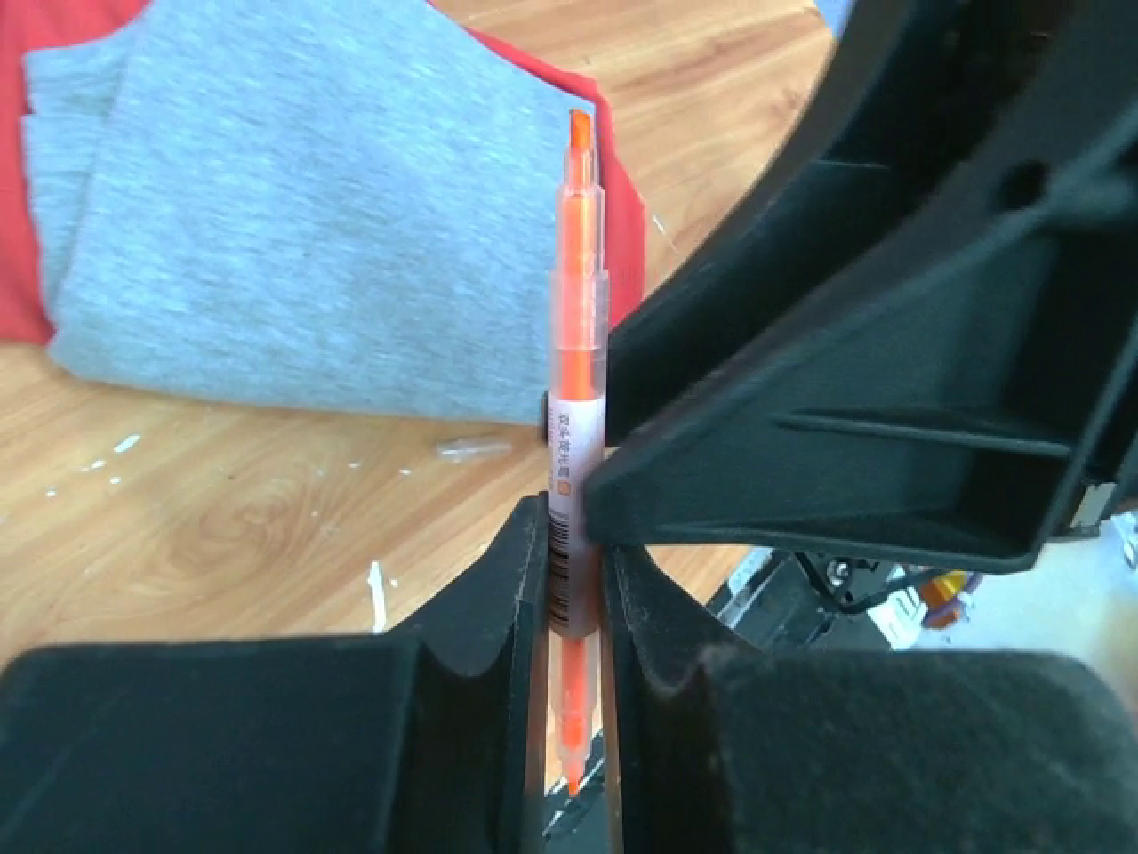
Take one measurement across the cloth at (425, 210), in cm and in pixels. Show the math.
Real span ≈ 24.9 cm
Opposite edges: (34, 210), (641, 210)
Span in pixels = 641 - 34 = 607 px
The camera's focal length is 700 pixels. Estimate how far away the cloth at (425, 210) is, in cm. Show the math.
Depth = focal length * real span / span in pixels = 700 * 24.9 / 607 = 28.7 cm
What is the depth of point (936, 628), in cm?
45.7
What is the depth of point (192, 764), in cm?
3.1
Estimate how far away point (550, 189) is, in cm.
31.9
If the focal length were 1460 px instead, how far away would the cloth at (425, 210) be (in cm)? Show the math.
Depth = focal length * real span / span in pixels = 1460 * 24.9 / 607 = 59.9 cm
